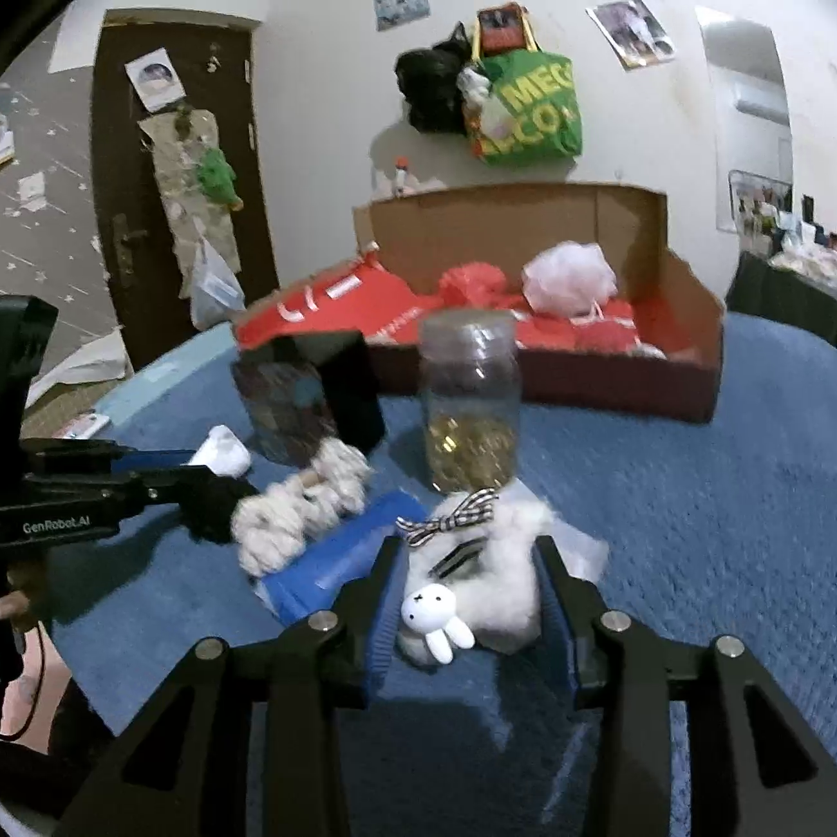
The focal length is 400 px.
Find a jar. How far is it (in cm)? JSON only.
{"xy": [469, 349], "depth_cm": 14.3}
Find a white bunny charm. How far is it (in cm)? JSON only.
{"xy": [429, 611], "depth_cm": 10.0}
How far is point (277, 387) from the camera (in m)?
0.177
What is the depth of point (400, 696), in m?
0.103
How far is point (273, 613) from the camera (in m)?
0.128
